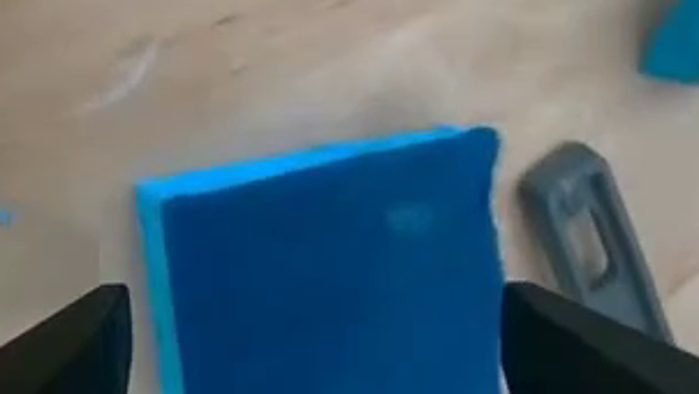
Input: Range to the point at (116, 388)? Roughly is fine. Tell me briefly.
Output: About 9 cm.
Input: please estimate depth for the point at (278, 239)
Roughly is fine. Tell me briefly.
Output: About 11 cm from the camera.
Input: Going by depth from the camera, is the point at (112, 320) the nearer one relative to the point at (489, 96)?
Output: Yes
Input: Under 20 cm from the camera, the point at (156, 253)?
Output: Yes
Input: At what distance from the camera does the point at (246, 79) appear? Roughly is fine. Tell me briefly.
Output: The camera is 12 cm from the point at (246, 79).
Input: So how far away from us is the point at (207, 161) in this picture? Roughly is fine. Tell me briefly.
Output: Roughly 12 cm from the viewpoint.
